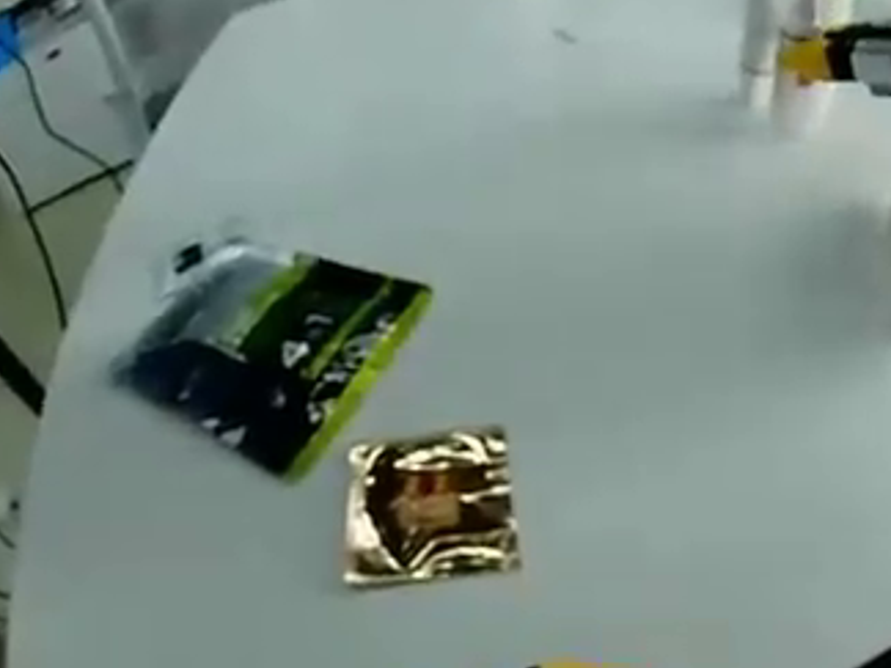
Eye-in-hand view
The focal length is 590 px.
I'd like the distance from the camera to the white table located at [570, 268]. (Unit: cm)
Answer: ~29.1 centimeters
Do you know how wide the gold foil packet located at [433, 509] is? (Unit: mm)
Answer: ~65 millimeters
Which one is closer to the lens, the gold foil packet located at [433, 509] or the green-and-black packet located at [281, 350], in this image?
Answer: the gold foil packet
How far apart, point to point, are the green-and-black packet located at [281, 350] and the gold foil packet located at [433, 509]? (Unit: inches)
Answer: ~4.6 inches
